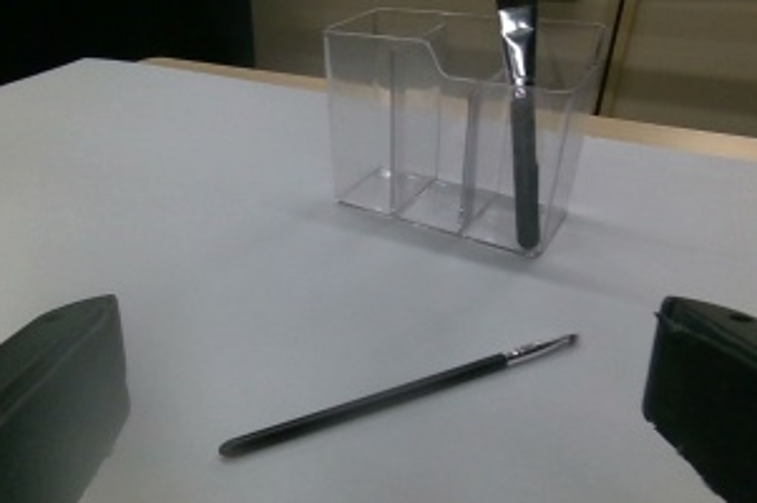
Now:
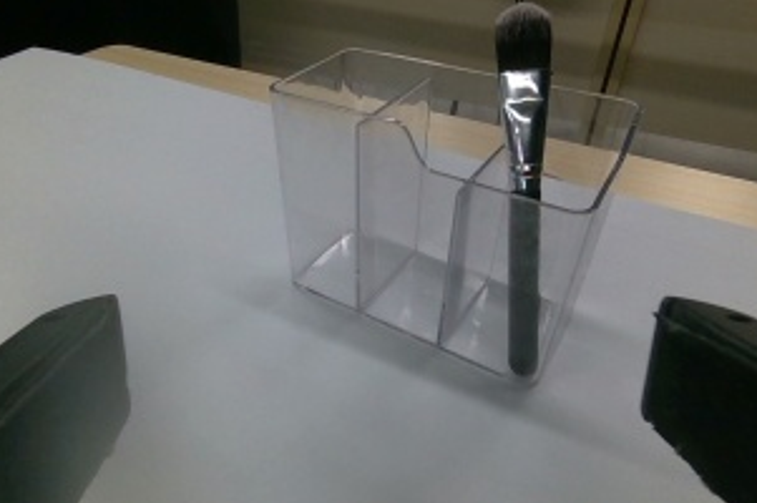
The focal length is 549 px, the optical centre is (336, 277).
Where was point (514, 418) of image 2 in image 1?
[523, 278]
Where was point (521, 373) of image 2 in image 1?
[528, 247]
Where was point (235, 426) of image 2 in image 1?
[300, 290]
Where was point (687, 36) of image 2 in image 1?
[675, 47]
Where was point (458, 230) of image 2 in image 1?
[472, 123]
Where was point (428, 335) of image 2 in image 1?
[451, 229]
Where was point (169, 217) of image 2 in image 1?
[226, 167]
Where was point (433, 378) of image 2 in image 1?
[456, 257]
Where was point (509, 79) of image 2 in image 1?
[505, 16]
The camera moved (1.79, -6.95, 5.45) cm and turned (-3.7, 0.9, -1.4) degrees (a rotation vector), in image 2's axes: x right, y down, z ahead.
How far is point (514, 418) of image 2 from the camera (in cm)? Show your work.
Match in image 1: (523, 278)
Lens distortion: small
Without the rotation = (523, 278) rotated by (3.7, -0.9, 1.4) degrees = (514, 247)
Shift in y = 247 - 418 = -171 px
Pixels from centre = 247 - 277 = -30 px
Depth = (focal length · move down - pixels from centre · move ahead) / shift = (549 · (-6.95) - (-30) · 5.45) / (-171) = (-3815.55 - (-163.5)) / (-171) = -3652.05 / (-171) = 21.4 cm
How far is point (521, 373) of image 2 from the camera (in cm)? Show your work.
Match in image 1: (528, 247)
Lens distortion: small
Without the rotation = (528, 247) rotated by (3.7, -0.9, 1.4) degrees = (520, 216)
Shift in y = 216 - 373 = -157 px
Pixels from centre = 216 - 277 = -61 px
Depth = (focal length · move down - pixels from centre · move ahead) / shift = (549 · (-6.95) - (-61) · 5.45) / (-157) = (-3815.55 - (-332.45)) / (-157) = -3483.1 / (-157) = 22.2 cm
